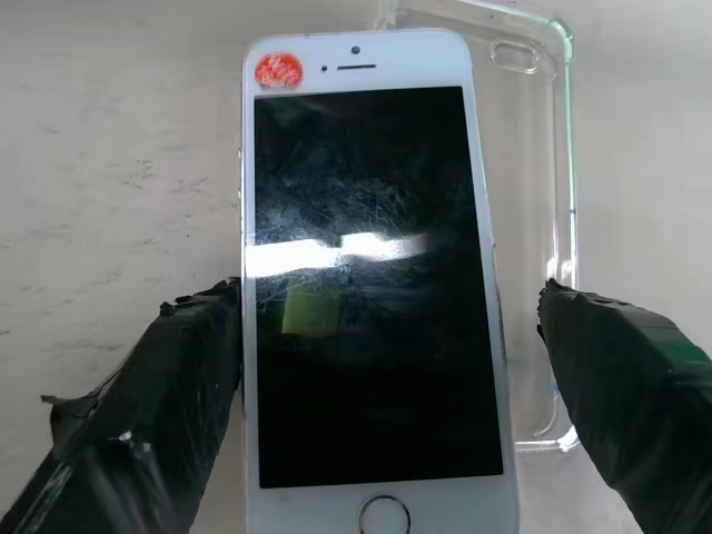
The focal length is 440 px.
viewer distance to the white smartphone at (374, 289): 9.2 cm
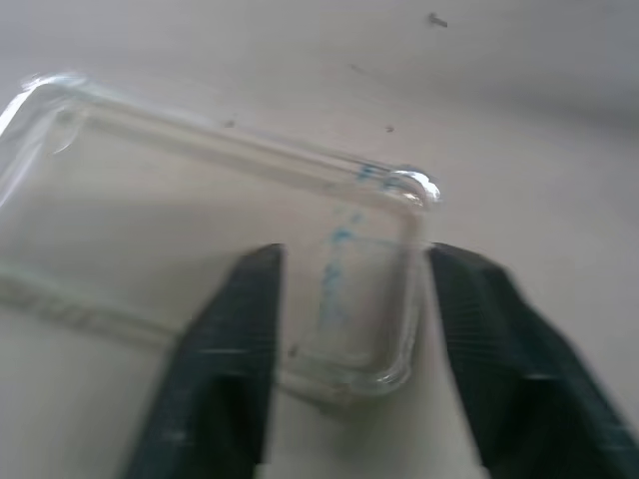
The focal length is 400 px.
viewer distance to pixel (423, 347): 10.8 cm
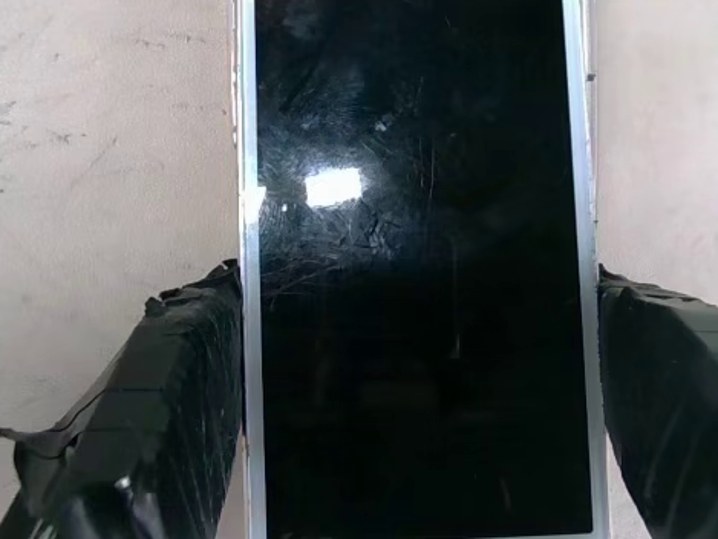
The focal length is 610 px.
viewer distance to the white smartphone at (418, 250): 9.2 cm
